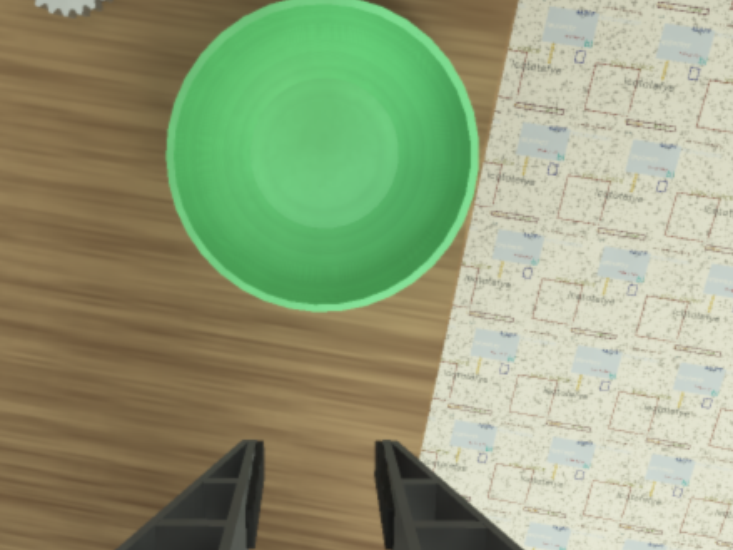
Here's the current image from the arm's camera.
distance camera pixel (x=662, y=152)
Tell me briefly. Measured from the camera, pixel (x=662, y=152) is 121.4 cm away.
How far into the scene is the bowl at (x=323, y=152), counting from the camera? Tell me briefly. The bowl at (x=323, y=152) appears at a camera distance of 29.5 cm.
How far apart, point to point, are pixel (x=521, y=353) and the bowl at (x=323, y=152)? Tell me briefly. Pixel (x=521, y=353) and the bowl at (x=323, y=152) sit about 107.3 cm from each other.
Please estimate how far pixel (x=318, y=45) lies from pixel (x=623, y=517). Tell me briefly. The real-world distance between pixel (x=318, y=45) and pixel (x=623, y=517) is approximately 136.3 cm.
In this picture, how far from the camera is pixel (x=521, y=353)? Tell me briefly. From the lens, pixel (x=521, y=353) is about 130.2 cm away.
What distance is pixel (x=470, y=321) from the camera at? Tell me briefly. Relative to the camera, pixel (x=470, y=321) sits at a depth of 128.5 cm.
